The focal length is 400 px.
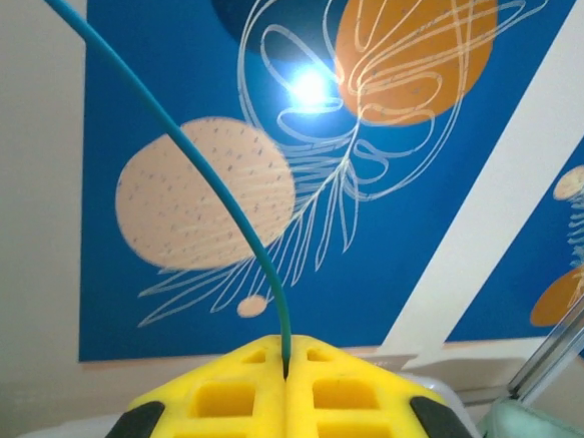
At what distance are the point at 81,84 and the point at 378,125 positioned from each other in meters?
0.26

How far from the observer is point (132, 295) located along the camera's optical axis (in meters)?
0.41

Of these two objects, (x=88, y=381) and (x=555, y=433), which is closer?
(x=88, y=381)

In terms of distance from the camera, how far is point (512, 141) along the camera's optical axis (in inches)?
17.68

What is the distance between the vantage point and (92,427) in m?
0.41

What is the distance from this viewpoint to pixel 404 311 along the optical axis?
1.883 feet

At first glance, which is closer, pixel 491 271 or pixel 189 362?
pixel 189 362

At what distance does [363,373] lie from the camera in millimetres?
73

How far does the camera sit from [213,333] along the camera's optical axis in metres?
0.48

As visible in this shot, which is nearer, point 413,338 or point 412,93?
point 412,93

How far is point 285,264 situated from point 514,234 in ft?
1.08

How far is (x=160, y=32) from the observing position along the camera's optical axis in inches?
11.18

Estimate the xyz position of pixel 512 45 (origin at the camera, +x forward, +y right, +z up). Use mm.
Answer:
(379, 212, 167)

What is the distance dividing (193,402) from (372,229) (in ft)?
1.35

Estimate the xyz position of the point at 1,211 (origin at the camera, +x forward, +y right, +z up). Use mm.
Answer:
(322, -245, 6)

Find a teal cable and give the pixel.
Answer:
(221, 193)

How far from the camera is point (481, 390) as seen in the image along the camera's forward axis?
802 millimetres

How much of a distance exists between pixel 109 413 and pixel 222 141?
1.308 ft
